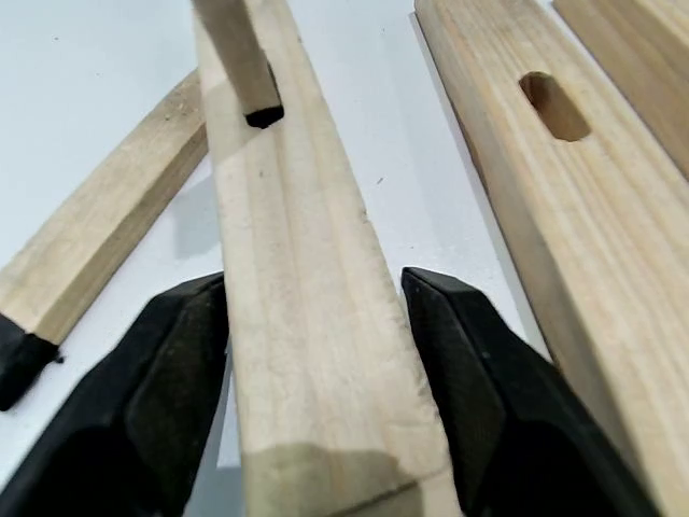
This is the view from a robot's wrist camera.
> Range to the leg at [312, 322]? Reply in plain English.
The z-distance from the camera to the leg at [312, 322] is 7.4 centimetres.
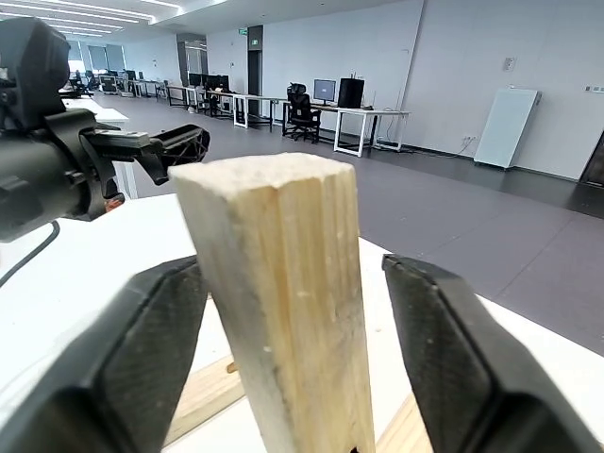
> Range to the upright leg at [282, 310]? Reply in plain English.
The z-distance from the camera to the upright leg at [282, 310] is 7.2 centimetres.
